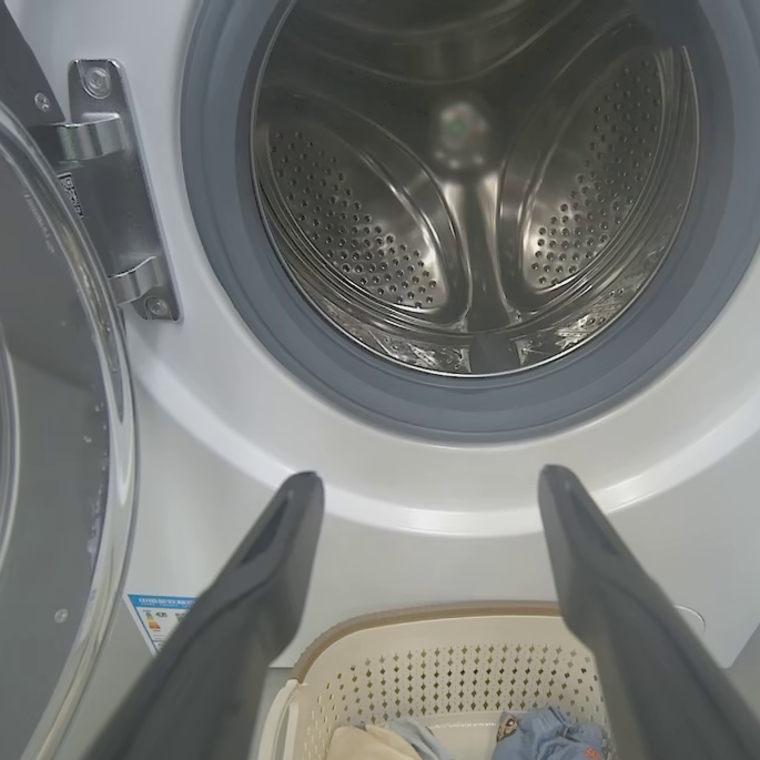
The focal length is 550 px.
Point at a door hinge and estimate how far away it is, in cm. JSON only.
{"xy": [88, 145], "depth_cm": 25.7}
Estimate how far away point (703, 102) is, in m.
0.293
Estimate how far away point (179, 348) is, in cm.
34.8
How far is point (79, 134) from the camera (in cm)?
25.2
